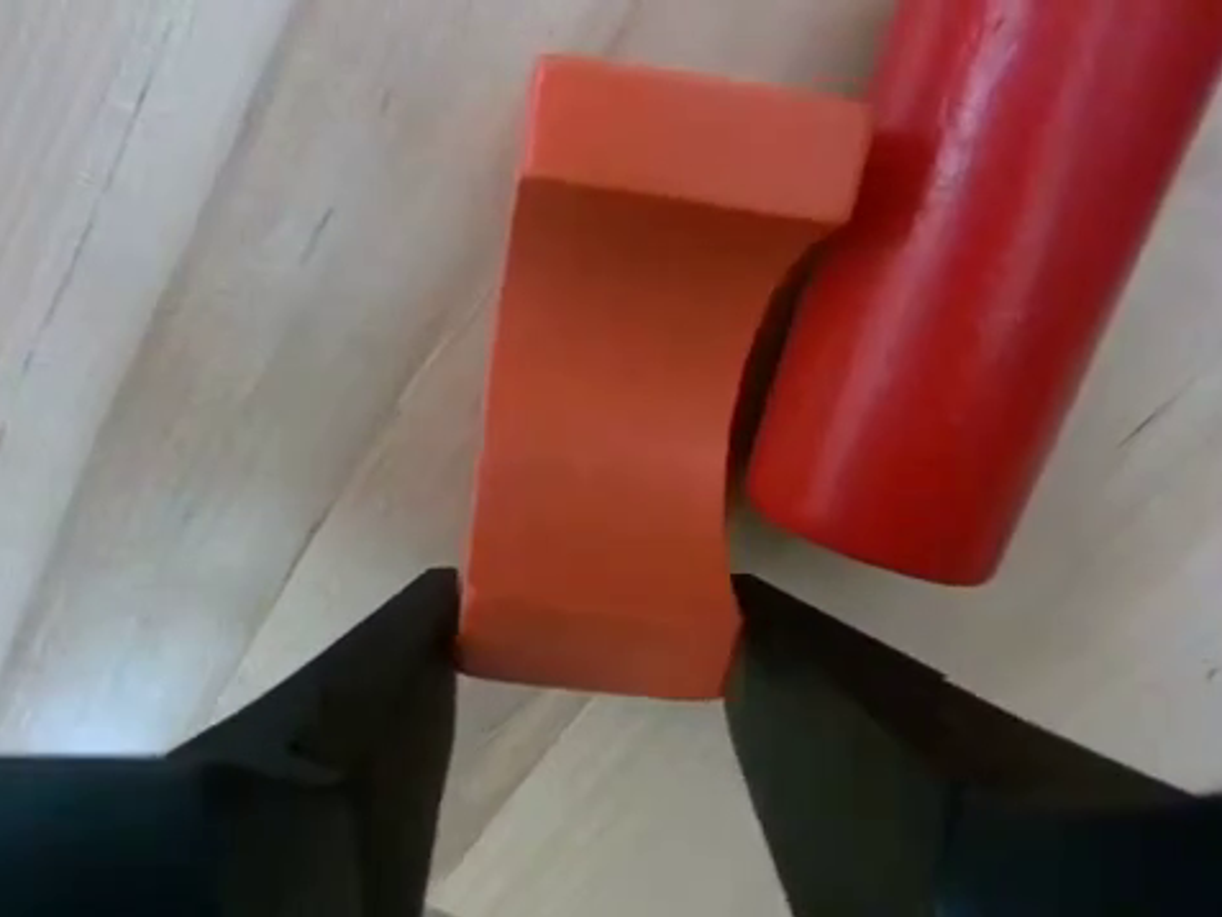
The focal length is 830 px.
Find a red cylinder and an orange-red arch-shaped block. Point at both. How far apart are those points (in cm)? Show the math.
Red cylinder: at (985, 257), depth ≈ 7.8 cm
Orange-red arch-shaped block: at (618, 385), depth ≈ 9.0 cm
Gap in the image plane ≈ 3.5 cm
Depth gap = 9.0 - 7.8 = 1.2 cm
Total distance = √(gap in the image plane² + depth gap²) = √(3.5² + 1.2²) = 3.7 cm
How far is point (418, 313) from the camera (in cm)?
10.6
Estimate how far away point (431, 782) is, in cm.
8.7
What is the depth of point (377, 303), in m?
0.106
